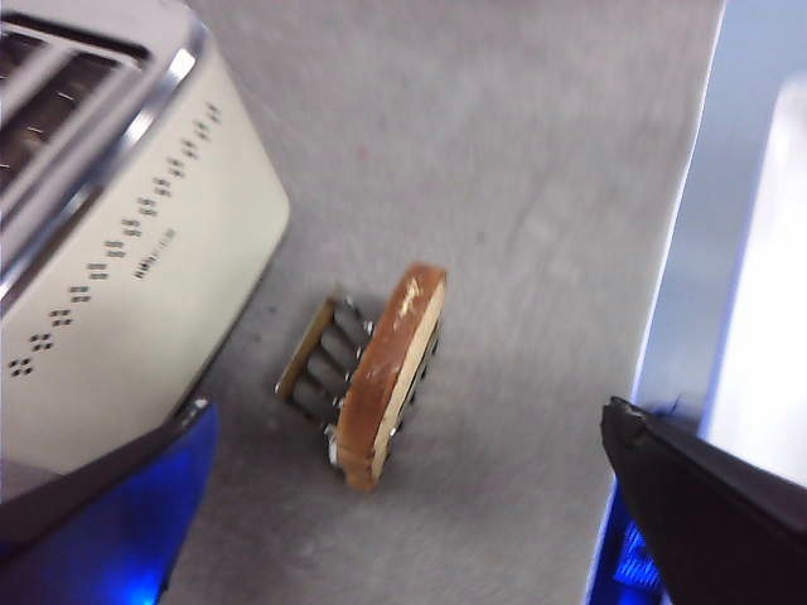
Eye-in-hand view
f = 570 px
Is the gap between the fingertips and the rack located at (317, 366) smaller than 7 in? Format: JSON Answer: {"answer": false}
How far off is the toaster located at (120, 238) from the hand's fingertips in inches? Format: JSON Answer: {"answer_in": 8.5}
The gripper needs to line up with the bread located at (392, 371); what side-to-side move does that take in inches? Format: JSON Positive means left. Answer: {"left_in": 0.3}
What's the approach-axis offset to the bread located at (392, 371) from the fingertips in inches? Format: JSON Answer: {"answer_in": 4.2}
